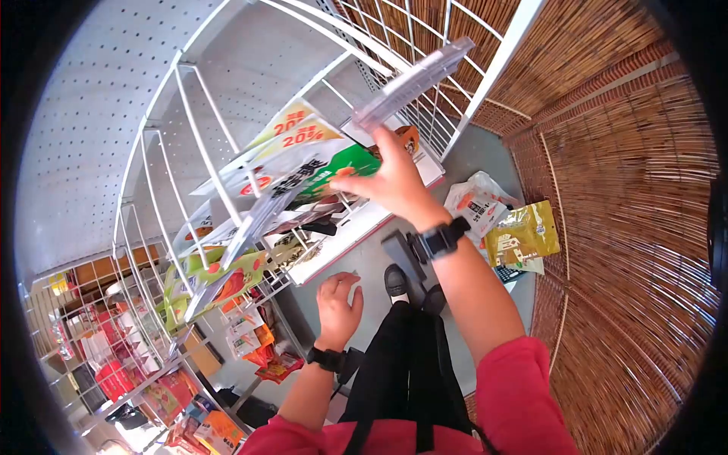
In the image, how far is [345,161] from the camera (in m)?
0.244

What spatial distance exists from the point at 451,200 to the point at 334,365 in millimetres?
698

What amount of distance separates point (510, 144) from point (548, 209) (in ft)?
0.933

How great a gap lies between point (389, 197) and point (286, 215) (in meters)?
0.130

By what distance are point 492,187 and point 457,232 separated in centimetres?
68.1

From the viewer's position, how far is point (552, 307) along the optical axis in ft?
2.103

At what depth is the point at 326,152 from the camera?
20.9 cm

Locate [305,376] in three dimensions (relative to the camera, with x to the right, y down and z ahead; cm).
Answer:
(-10.2, 22.3, 30.5)

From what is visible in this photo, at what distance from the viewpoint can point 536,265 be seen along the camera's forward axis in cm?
64.0

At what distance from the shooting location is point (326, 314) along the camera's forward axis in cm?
36.1

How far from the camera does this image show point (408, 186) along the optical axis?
25.1cm

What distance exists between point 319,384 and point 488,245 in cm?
66.9

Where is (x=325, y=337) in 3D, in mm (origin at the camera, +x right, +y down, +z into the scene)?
(-75, 172, 352)

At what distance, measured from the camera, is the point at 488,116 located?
0.621 meters

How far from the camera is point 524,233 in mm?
646

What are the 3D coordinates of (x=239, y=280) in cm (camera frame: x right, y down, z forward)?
(-25.2, 9.0, 38.5)

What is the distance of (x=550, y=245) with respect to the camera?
0.583 m
